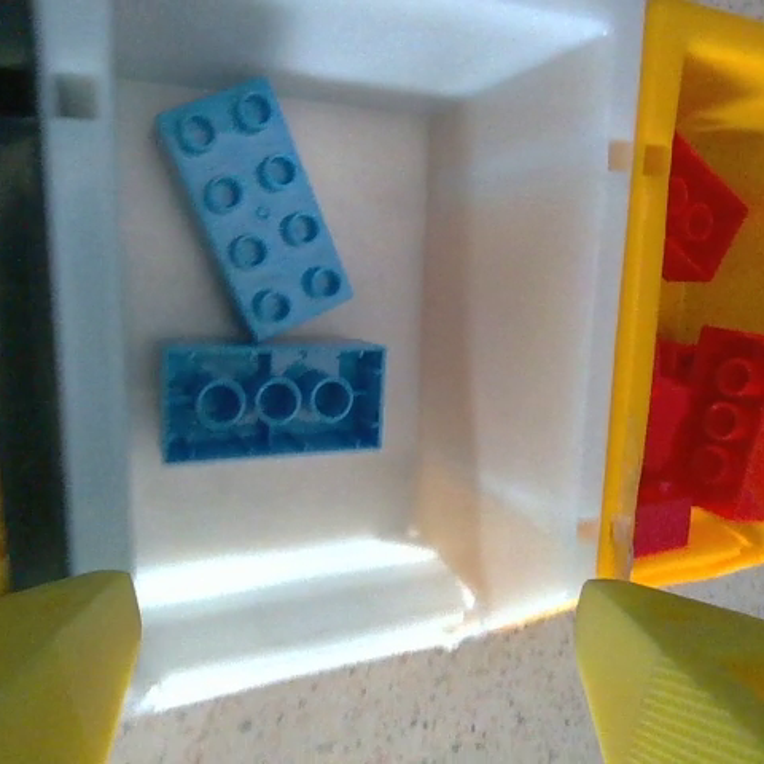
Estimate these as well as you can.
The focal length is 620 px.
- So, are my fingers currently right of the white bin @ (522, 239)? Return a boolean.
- false
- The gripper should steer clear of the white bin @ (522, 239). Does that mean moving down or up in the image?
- down
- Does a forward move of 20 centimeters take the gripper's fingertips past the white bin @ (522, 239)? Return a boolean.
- true
